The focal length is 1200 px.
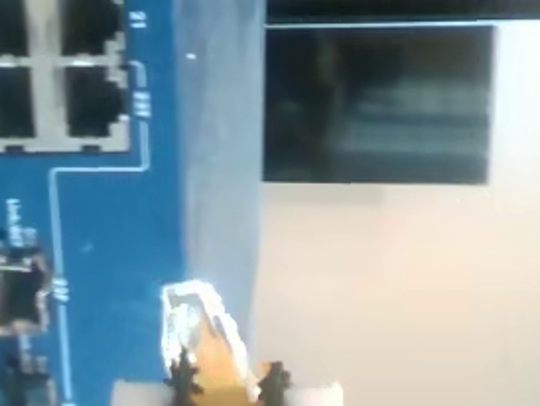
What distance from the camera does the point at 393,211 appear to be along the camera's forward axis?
9.119 feet

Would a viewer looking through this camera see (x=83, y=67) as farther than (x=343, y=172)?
No

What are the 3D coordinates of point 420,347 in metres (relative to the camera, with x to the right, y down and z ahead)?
(0.363, 0.348, 2.925)

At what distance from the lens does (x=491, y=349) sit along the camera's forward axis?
2.92 m

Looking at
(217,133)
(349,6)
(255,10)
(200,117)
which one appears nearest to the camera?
(200,117)

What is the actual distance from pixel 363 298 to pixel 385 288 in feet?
0.19

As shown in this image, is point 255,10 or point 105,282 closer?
point 105,282

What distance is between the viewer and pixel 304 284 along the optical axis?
9.446 ft

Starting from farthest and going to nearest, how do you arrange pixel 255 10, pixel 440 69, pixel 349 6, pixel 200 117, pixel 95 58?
pixel 440 69, pixel 349 6, pixel 255 10, pixel 200 117, pixel 95 58

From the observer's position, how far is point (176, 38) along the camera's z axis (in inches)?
7.56

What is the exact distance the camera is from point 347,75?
2642 millimetres

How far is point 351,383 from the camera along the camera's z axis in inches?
117.02

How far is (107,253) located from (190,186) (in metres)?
0.02

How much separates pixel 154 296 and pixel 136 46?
1.77 inches

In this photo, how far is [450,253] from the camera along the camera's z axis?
2.81m

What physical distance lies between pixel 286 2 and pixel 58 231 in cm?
69.2

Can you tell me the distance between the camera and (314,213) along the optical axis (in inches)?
110.45

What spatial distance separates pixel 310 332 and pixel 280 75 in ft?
2.16

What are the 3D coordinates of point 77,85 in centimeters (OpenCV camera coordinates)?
(-3.1, -1.9, 19.5)

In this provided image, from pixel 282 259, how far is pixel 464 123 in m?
0.54

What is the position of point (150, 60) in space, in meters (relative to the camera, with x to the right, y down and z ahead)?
(-0.019, -0.023, 0.193)

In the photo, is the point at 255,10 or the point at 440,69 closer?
the point at 255,10

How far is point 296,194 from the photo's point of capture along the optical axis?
2.79 m
